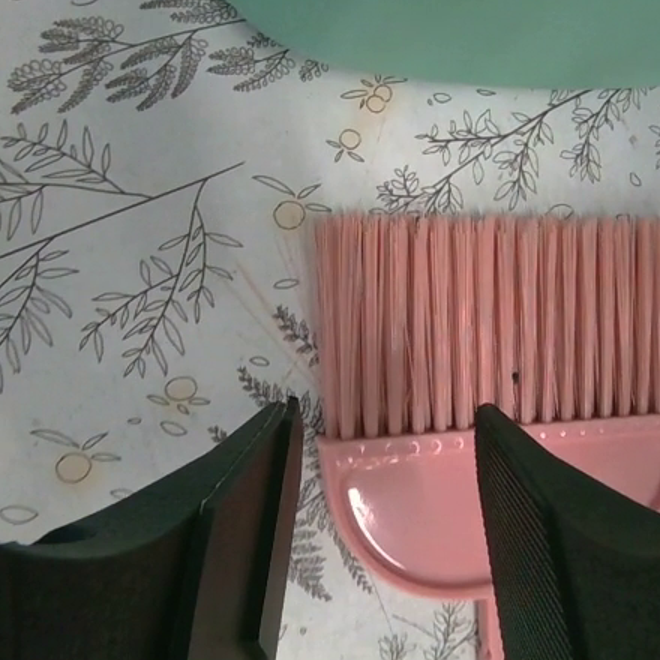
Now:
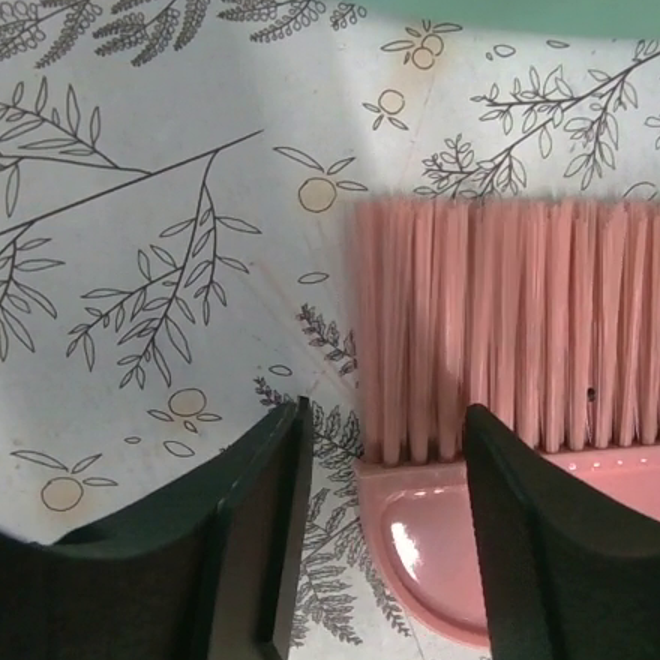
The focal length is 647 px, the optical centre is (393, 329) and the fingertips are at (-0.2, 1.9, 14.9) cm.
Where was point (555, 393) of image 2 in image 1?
[486, 378]
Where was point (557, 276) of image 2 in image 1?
[486, 280]
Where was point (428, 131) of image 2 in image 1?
[380, 162]
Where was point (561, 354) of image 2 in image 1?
[490, 345]
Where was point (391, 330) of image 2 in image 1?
[346, 325]
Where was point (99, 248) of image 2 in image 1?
[108, 259]
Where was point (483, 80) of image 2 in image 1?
[425, 121]
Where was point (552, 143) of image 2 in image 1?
[484, 172]
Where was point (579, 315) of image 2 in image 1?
[505, 312]
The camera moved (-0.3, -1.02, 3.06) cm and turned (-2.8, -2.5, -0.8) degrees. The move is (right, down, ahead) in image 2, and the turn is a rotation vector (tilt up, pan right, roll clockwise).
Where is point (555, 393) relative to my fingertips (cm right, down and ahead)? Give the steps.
Match in image 1: (486, 378)
Lens distortion: small
Without the rotation = (486, 378) rotated by (2.8, 2.5, 0.8) degrees = (514, 348)
Shift in y = 348 − 393 = -45 px
Pixels from centre = 348 − 329 = 19 px
Depth = (focal length × move down − pixels from centre × move ahead) / shift = (647 × (-1.02) − 19 × 3.06) / (-45) = (-659.94 − 58.14) / (-45) = -718.08 / (-45) = 16.0 cm
Right of the camera = (x − centre x) × depth / focal length = (555 − 393) × 16.0 / 647 = 4.0 cm
Down from the camera = (y − centre y) × depth / focal length = (393 − 329) × 16.0 / 647 = 1.6 cm
From the fingertips = (right, down, depth) − fingertips = (4.0, 1.6, 16.0) − (-0.2, 1.9, 14.9) = (4.2, -0.3, 1.1) cm
Between the fingers? maybe
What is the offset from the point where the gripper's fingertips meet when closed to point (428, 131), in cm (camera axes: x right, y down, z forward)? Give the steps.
Match in image 1: (380, 162)
Lens distortion: small
Without the rotation = (380, 162) rotated by (2.8, 2.5, 0.8) degrees = (411, 128)
Shift in x = 411 − 428 = -17 px
Pixels from centre = 411 − 393 = 18 px
Depth = (focal length × move right − pixels from centre × move ahead) / shift = (647 × (-0.3) − 18 × 3.06) / (-17) = (-194.1 − 55.08) / (-17) = -249.18 / (-17) = 14.7 cm
Right of the camera = (x − centre x) × depth / focal length = (428 − 393) × 14.7 / 647 = 0.8 cm
Down from the camera = (y − centre y) × depth / focal length = (131 − 329) × 14.7 / 647 = -4.5 cm
From the fingertips = (right, down, depth) − fingertips = (0.8, -4.5, 14.7) − (-0.2, 1.9, 14.9) = (1.0, -6.4, -0.2) cm
Between the fingers? no
